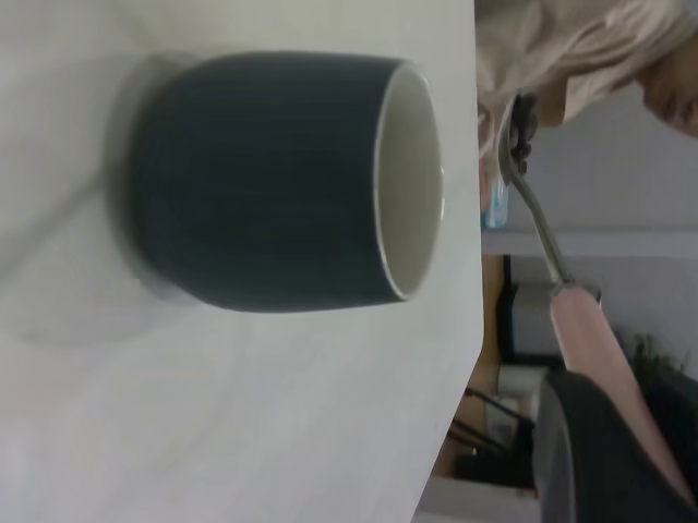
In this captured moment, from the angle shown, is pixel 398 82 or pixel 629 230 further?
pixel 629 230

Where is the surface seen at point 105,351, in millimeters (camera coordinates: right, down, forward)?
(-84, 28, 225)

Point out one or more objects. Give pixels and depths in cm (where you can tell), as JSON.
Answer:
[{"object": "cup", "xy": [273, 180], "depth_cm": 19.4}, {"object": "spoon bowl", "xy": [515, 132]}, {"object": "pink handle", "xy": [588, 350]}]

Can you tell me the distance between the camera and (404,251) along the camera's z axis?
0.241 metres

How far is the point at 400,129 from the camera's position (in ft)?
0.776

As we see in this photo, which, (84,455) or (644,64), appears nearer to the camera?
(84,455)

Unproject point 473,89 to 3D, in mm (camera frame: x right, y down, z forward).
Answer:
(132, -202, 755)

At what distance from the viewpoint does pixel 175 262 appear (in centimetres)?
22.5

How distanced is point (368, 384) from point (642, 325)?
9.892 ft

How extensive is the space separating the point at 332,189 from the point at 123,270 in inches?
3.48

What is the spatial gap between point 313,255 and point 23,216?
0.274 ft

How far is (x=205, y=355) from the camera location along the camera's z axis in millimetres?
278

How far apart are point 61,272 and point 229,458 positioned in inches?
5.03

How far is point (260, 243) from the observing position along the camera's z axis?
202mm

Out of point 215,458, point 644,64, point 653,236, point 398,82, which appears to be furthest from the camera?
point 653,236

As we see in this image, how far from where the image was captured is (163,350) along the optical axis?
0.252 meters

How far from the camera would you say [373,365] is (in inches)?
18.49

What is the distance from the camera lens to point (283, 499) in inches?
13.70
